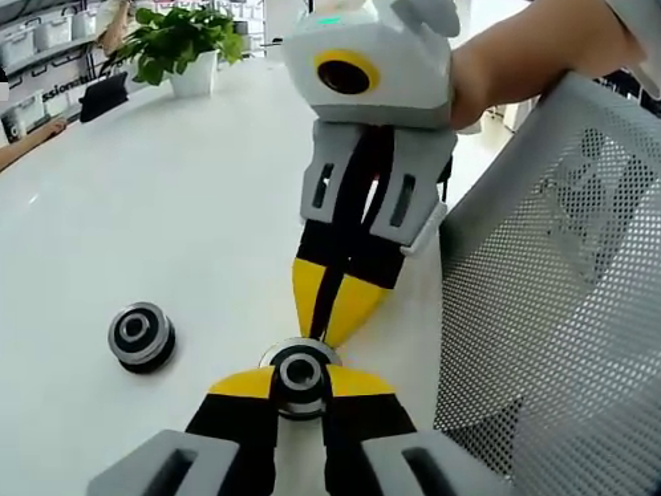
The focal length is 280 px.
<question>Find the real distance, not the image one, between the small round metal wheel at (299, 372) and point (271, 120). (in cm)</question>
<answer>Approximately 43.1 cm</answer>
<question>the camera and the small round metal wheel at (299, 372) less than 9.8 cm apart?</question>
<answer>No</answer>
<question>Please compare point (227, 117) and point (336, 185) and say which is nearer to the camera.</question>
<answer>Point (336, 185)</answer>
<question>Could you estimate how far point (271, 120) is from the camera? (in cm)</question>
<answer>Approximately 44.1 cm</answer>
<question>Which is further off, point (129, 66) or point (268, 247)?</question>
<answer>Point (129, 66)</answer>
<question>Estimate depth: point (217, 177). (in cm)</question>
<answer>Approximately 28.8 cm</answer>
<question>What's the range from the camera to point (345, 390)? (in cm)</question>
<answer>Approximately 9.1 cm</answer>
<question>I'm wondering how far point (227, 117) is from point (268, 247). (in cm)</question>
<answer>Approximately 38.2 cm</answer>
